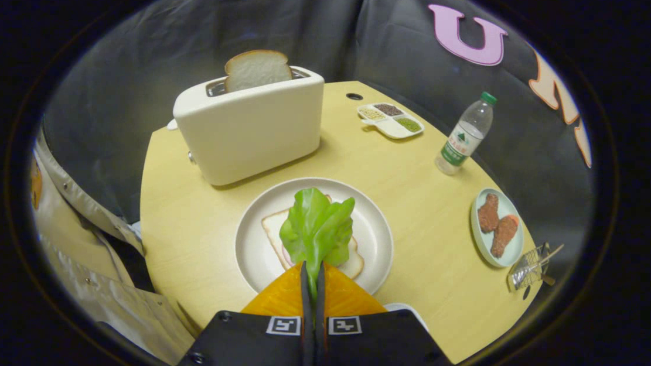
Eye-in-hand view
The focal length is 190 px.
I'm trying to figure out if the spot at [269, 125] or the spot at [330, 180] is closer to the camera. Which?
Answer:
the spot at [269, 125]
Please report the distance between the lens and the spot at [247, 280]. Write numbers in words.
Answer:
eighteen centimetres
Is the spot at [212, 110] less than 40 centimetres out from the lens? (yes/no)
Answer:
yes
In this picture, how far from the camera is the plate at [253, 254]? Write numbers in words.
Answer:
twenty-one centimetres
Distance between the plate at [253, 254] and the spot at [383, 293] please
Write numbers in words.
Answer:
eighteen centimetres
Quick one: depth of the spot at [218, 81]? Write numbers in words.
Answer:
twenty-two centimetres
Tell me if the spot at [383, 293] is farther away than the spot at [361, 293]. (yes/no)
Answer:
yes
